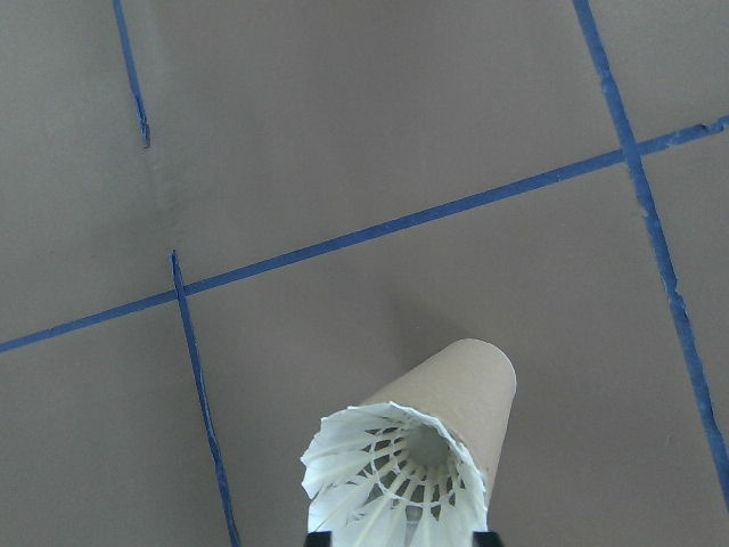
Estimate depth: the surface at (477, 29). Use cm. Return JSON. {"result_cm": 41.4}
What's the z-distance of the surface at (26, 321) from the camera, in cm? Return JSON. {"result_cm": 56.4}
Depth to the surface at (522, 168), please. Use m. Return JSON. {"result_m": 0.404}
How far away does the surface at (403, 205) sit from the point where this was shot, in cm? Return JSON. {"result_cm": 43.4}
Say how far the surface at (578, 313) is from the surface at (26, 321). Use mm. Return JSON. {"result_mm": 540}
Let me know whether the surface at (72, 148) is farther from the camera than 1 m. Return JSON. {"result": false}
